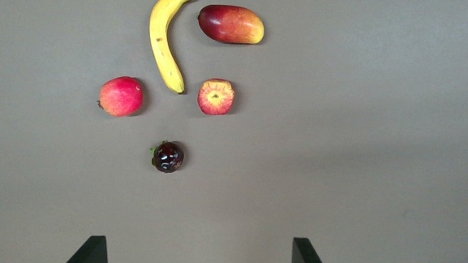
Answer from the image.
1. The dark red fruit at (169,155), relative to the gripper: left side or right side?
Left.
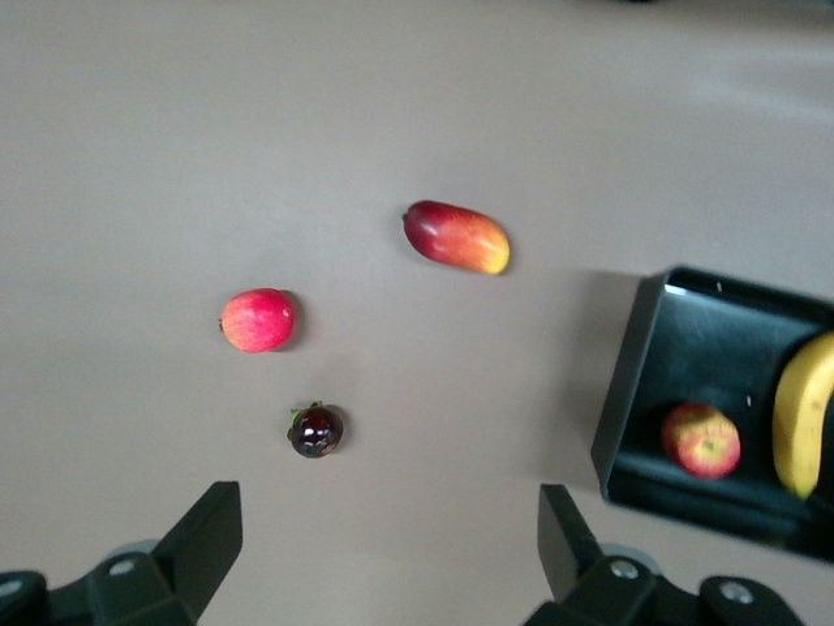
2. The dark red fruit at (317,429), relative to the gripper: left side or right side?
Left.
